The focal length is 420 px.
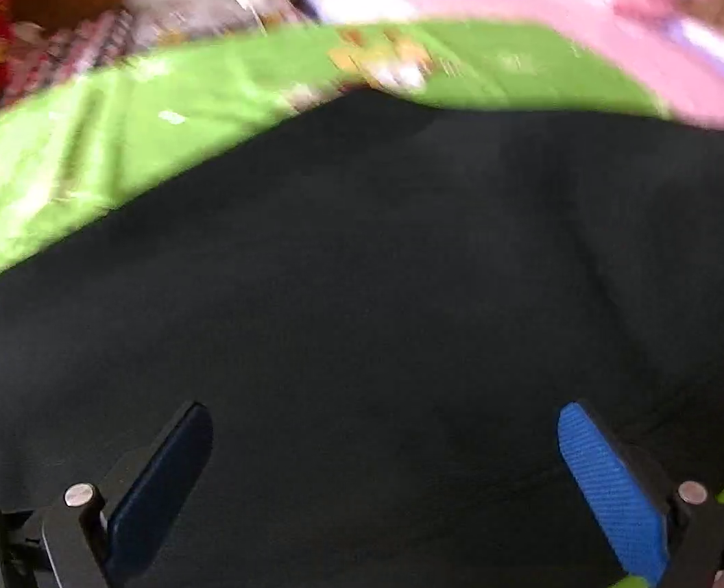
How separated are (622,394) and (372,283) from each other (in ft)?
0.390

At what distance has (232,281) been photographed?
0.172m

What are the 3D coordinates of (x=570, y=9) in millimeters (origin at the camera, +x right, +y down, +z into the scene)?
(572, -802, 883)

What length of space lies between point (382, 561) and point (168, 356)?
4.34 inches

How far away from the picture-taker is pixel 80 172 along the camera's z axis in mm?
243

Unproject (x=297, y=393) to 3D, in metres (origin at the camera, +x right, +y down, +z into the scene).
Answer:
(-0.024, 0.036, 0.152)

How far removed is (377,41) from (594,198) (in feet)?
0.924

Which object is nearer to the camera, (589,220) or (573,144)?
(589,220)

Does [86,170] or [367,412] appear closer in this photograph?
[367,412]

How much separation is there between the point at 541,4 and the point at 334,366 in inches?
46.10

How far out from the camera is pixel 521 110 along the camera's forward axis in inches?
10.07

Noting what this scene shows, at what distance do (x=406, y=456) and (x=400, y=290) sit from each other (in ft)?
0.228

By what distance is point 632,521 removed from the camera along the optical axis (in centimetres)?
6.2

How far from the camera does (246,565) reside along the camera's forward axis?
119mm

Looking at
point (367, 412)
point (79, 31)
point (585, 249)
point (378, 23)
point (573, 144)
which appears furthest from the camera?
point (79, 31)

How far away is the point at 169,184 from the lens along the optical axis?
201 mm

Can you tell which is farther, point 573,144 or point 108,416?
point 573,144

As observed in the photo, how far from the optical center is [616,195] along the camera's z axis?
21.7cm

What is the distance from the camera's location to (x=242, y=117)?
0.913 ft

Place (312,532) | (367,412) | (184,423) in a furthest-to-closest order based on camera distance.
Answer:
(367,412) > (312,532) > (184,423)

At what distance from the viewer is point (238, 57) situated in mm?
343

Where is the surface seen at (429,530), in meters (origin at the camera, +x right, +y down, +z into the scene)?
(0.022, 0.081, 0.128)
